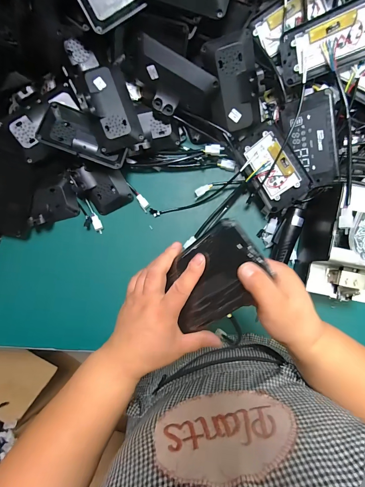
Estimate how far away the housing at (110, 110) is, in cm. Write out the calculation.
Opposite edges: (97, 67), (125, 148)
Actual span ≈ 15.9 cm
Span in pixels = √((125 - 97)² + (148 - 67)²) = 86 px
Focal length ≈ 260 px
Depth = focal length × actual span / span in pixels = 260 × 15.9 / 86 = 48.1 cm
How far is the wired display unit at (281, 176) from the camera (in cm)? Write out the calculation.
Opposite edges: (249, 135), (294, 203)
Actual span ≈ 15.4 cm
Span in pixels = √((294 - 249)² + (203 - 135)²) = 82 px
Depth = focal length × actual span / span in pixels = 260 × 15.4 / 82 = 48.8 cm
